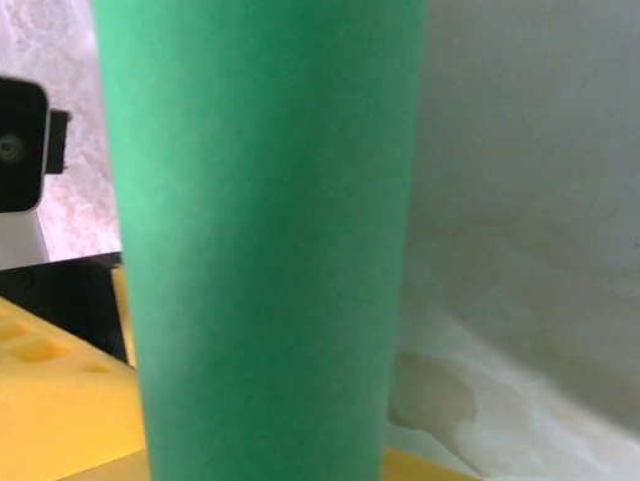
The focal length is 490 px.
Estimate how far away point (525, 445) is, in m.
0.106
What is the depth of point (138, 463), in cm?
7.7
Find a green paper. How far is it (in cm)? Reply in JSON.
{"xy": [261, 86], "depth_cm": 3.9}
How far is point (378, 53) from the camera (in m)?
0.040
